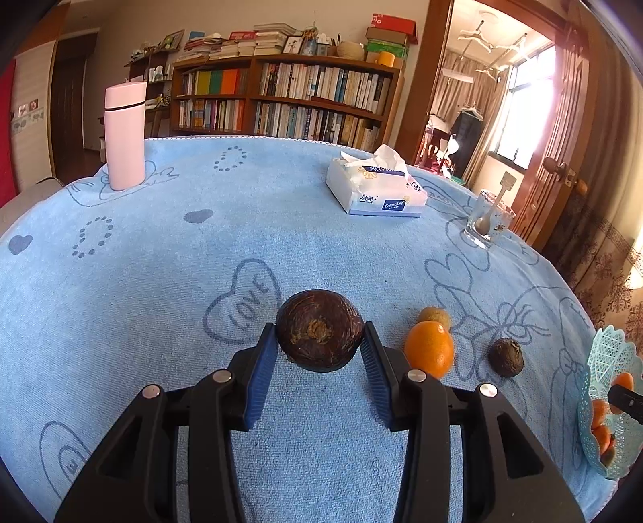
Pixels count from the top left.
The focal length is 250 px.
1. Does the dark brown round fruit seen at <320, 327> fit in 0.02 m of space side to side? True or false?
false
2. Distance of the spoon seen at <483, 224> from the lens? Reply in plain English.
It's roughly 0.318 m from the lens.
